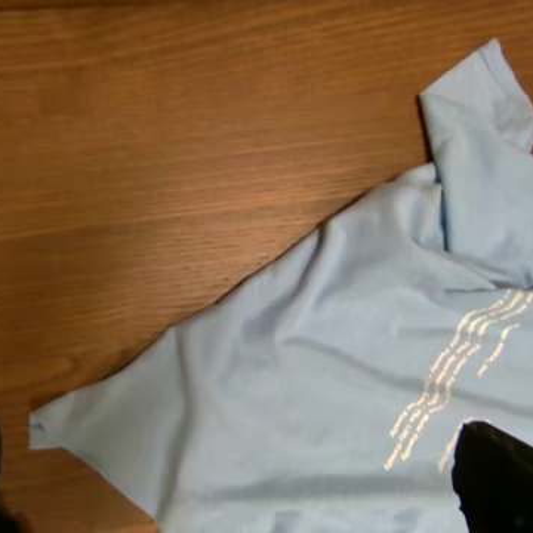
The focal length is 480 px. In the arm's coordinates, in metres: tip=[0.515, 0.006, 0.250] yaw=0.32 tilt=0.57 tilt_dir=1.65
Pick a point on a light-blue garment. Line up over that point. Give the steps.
Light-blue garment: at (483, 301)
Spot straight below the gripper: (174, 347)
Error right in the picture ≈ 0.246 m
Error up in the picture ≈ 0.036 m
Picture right, in the arm's axes = (cos(yaw), sin(yaw)) = (cos(0.32), sin(0.32)) = (0.949, 0.315)
Picture up, in the arm's axes = (-sin(yaw), cos(yaw)) = (-0.315, 0.949)
Move = error right × picture right + error up × picture up = 0.246 × (0.949, 0.315) + 0.036 × (-0.315, 0.949) = (0.222, 0.112) m
Goal = tip + move = (0.515, 0.006) + (0.222, 0.112) = (0.737, 0.118) m
Length of the move = √(0.222² + 0.112²) = 0.249 m
Already lined up (within 0.02 m)? 0.249 ≥ 0.02, so no
